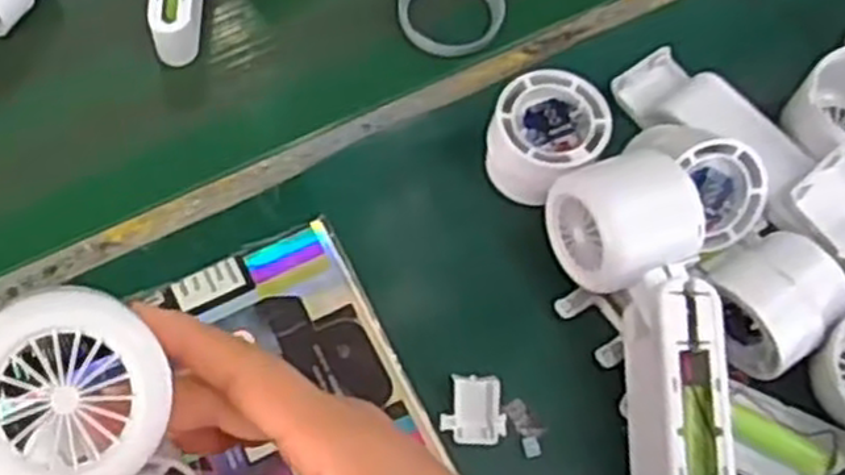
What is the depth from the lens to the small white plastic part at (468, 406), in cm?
44.5
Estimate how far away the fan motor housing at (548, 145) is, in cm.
47.8
